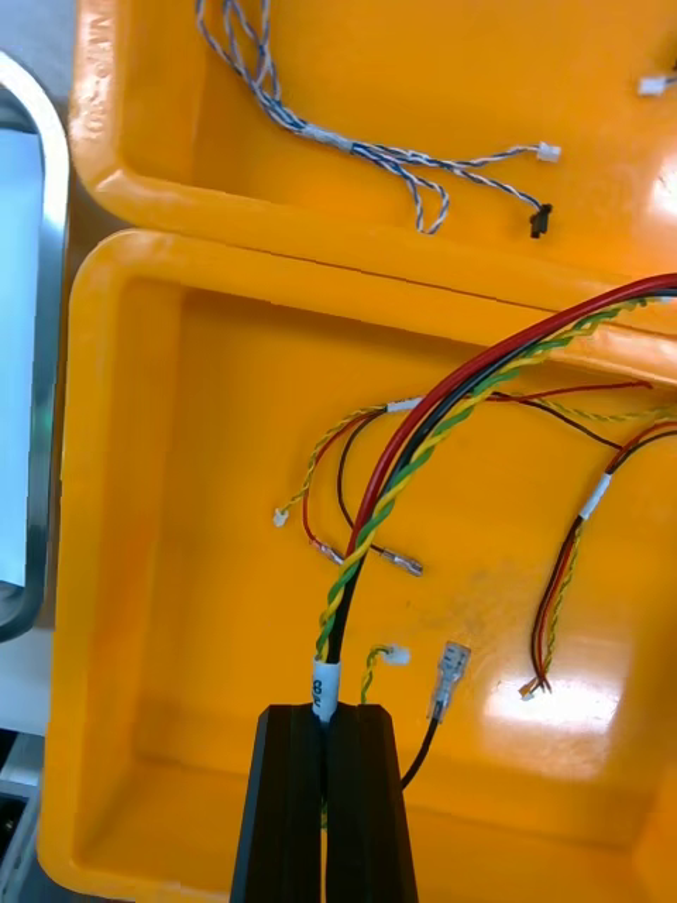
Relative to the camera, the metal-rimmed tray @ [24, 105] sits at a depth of eight inches.
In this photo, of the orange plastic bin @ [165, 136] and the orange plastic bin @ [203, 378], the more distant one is the orange plastic bin @ [203, 378].
